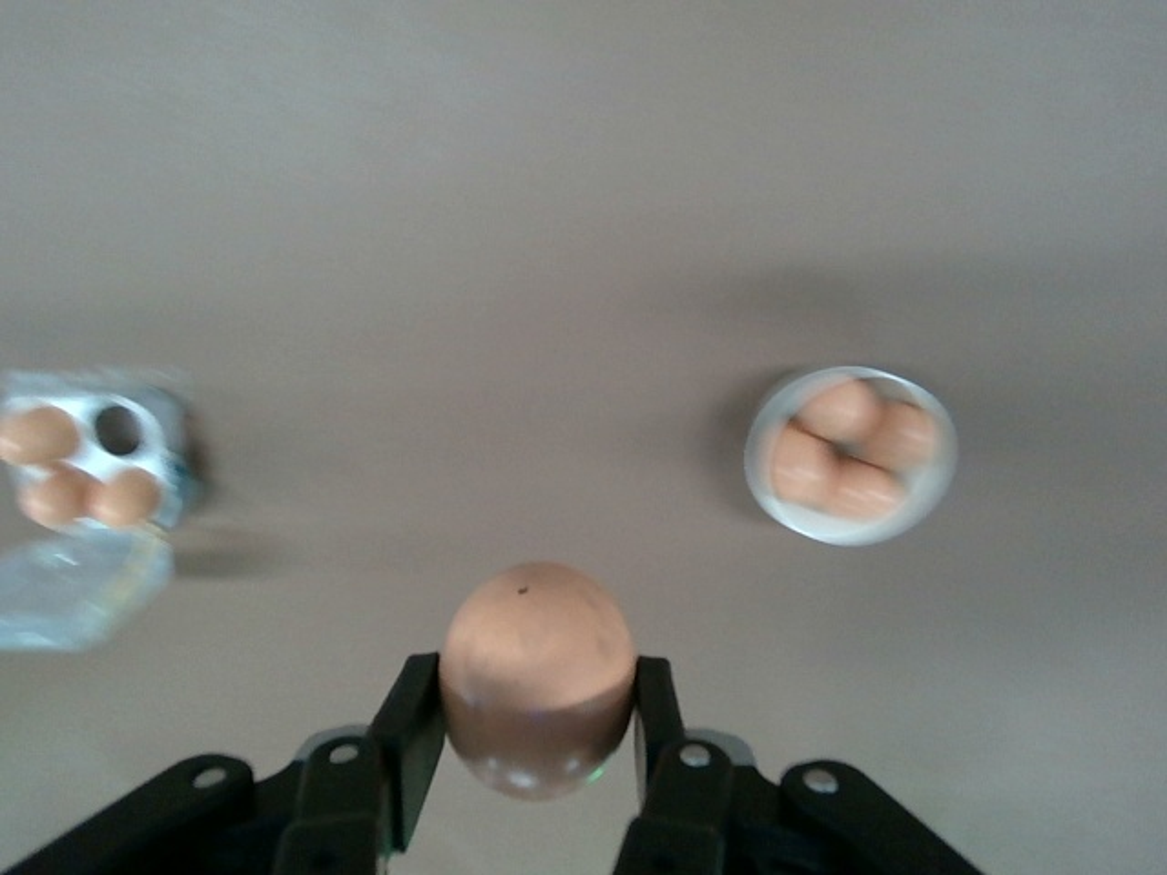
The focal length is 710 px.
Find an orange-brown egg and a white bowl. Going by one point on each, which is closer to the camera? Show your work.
Orange-brown egg: pixel (538, 671), depth ≈ 13.8 cm
White bowl: pixel (788, 496), depth ≈ 46.6 cm
Compare the depths: 13.8 < 46.6
Closer: orange-brown egg
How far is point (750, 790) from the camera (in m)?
0.113
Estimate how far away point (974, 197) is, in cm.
42.9
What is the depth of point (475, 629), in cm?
14.6
